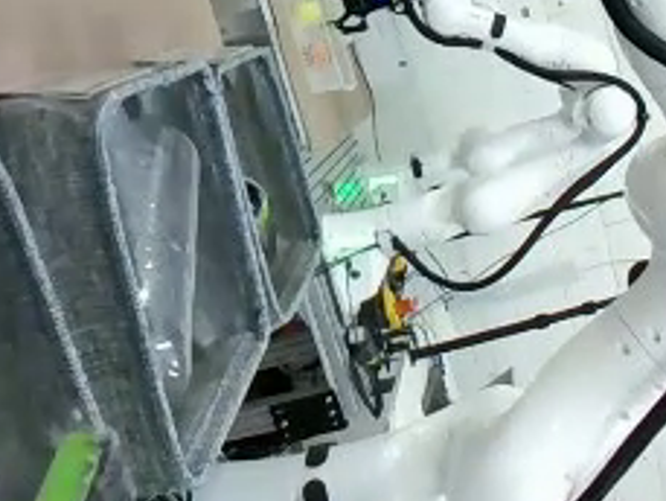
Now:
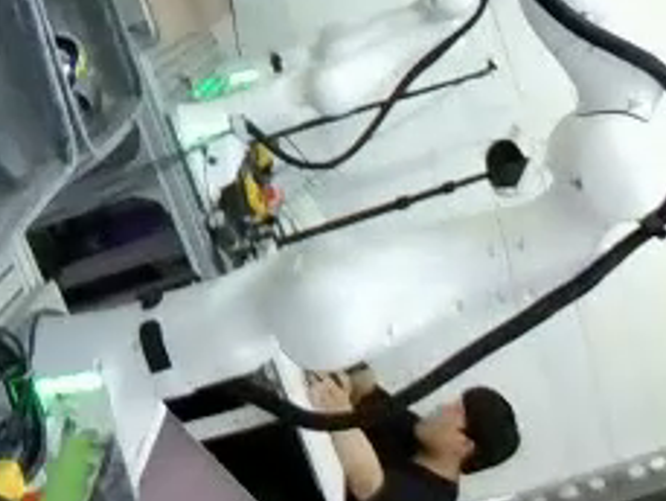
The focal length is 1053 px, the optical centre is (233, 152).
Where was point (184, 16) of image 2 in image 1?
[331, 120]
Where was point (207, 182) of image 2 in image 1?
[349, 296]
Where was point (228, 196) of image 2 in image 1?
[367, 309]
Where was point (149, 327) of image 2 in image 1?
[314, 486]
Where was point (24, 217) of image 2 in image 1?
[227, 410]
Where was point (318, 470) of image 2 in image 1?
out of view
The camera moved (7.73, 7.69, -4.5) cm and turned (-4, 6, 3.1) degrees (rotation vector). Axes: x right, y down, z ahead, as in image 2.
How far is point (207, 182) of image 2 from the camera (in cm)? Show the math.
Match in image 1: (349, 296)
Lens distortion: small
With the camera's turn undone = (349, 296) rotated by (4, -6, -3.1) degrees = (243, 218)
Shift in x = 243 − 207 = 36 px
Pixels from centre = 243 − 233 = 10 px
Depth = (focal length × move right − pixels from centre × move ahead) / shift = (1053 × 7.73 − 10 × (-4.5)) / 36 = (8139.69 − (-45)) / 36 = 8184.69 / 36 = 227.4 cm
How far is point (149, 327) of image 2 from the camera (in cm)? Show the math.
Match in image 1: (314, 486)
Lens distortion: too large to triangulate
Depth ≈ 110.6 cm
